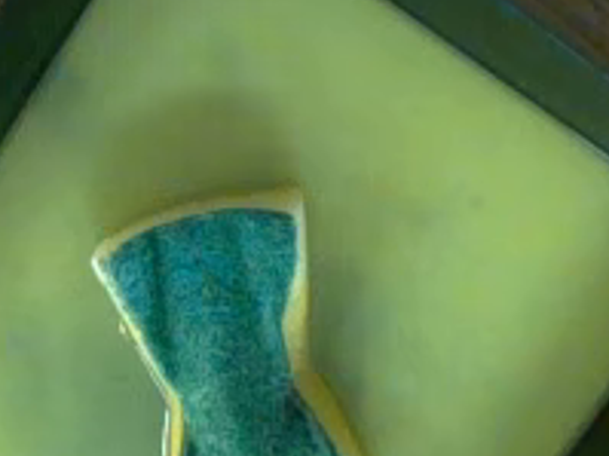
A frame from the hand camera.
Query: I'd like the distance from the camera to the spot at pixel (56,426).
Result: Roughly 10 inches
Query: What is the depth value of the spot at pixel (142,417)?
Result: Roughly 10 inches
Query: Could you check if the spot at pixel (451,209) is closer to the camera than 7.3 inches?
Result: No
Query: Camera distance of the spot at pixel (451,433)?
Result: Roughly 11 inches
